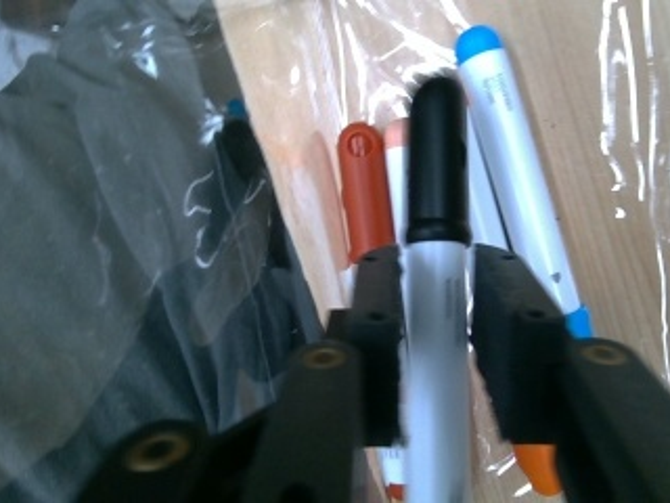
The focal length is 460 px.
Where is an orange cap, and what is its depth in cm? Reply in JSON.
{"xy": [365, 202], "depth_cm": 15.0}
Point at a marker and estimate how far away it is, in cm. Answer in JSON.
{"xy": [482, 57], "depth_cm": 13.5}
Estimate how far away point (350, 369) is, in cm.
6.6
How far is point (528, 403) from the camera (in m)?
0.073
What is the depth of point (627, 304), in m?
0.141
